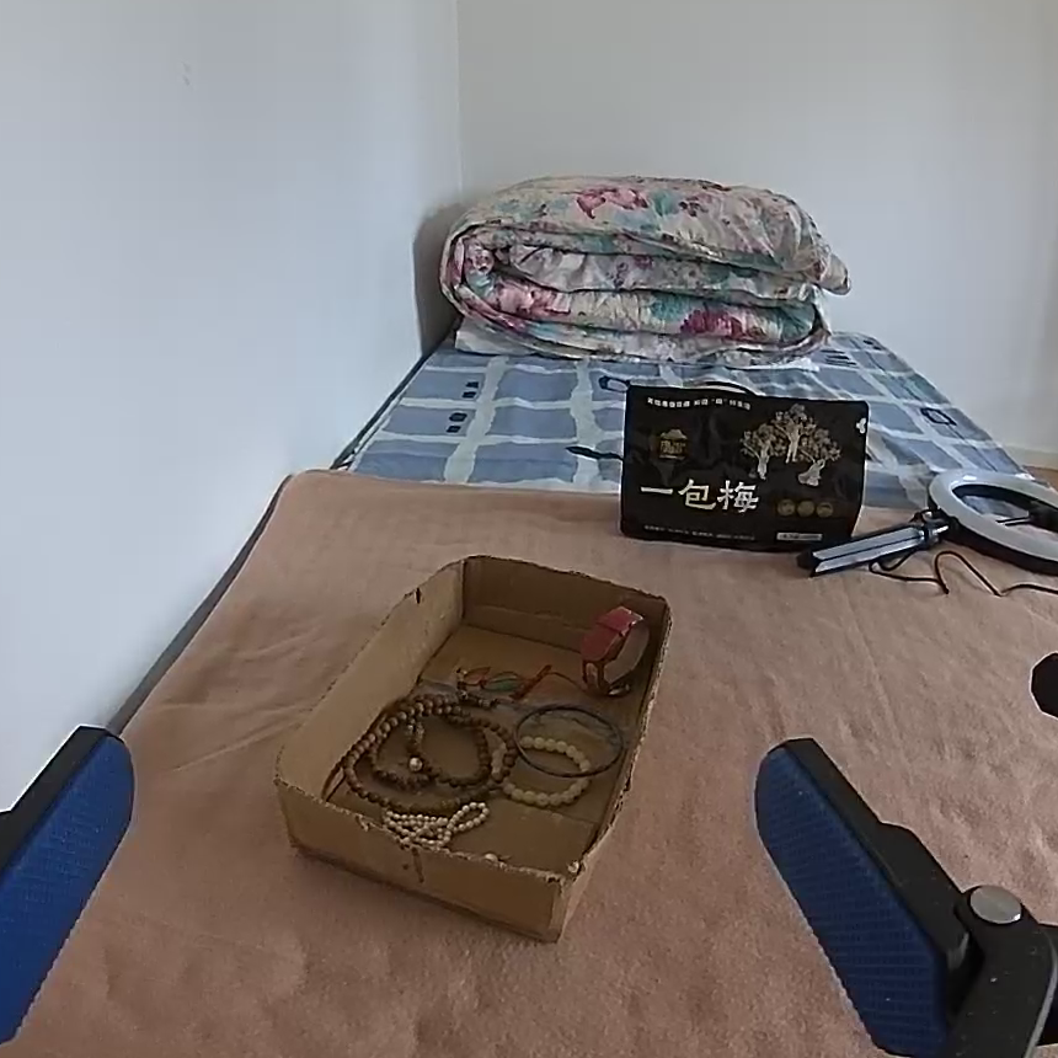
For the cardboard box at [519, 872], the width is 0.190 m.
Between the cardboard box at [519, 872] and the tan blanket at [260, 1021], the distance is 0.151 m.
